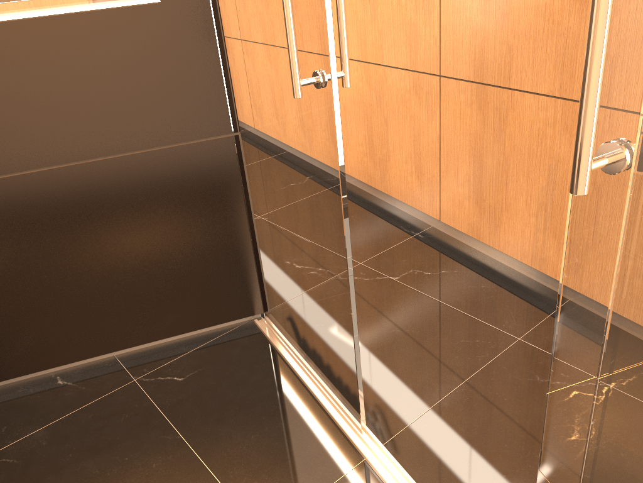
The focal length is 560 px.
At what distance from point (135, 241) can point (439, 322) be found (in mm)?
1390

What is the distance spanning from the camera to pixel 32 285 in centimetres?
227

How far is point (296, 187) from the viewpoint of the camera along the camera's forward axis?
1837mm

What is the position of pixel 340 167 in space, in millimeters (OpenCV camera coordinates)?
(51, -203, 1532)

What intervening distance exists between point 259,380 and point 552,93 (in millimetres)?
1702

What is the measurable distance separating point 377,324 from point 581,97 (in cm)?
197

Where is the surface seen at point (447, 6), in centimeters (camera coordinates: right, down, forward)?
(61, -113, 269)

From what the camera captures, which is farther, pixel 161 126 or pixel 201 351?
pixel 201 351

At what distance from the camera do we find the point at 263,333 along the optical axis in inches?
103

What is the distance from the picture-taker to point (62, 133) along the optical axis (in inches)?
81.5

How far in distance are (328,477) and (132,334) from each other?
1140 mm

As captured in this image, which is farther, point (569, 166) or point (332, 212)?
point (569, 166)

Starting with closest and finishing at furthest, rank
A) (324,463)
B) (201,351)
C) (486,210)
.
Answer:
(324,463) < (201,351) < (486,210)

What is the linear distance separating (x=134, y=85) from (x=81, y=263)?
76 centimetres

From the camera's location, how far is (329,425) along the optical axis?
2062 mm

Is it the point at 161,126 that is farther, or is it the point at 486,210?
the point at 486,210

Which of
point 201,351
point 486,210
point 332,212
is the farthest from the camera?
point 486,210

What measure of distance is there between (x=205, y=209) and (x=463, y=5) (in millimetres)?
1520

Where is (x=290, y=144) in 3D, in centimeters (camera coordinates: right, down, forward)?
(-10, -31, 178)

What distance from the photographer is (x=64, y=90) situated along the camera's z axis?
2016 millimetres

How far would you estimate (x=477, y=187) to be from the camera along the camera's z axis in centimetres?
288

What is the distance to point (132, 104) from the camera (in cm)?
210

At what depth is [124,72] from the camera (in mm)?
2052
